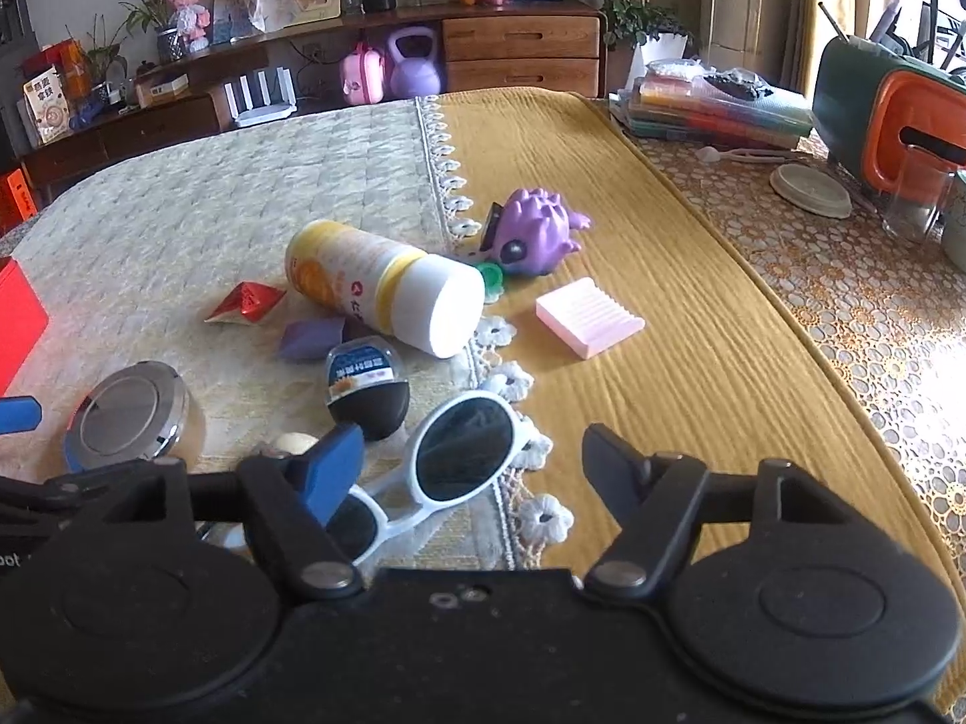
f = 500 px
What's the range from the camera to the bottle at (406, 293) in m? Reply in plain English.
The camera is 0.220 m from the bottle at (406, 293).
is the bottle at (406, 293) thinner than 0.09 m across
yes
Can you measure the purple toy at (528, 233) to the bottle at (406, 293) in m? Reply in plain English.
It comes to 0.078 m.
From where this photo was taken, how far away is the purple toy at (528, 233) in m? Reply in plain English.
I'd estimate 0.259 m.
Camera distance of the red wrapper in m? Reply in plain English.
Its depth is about 0.254 m.
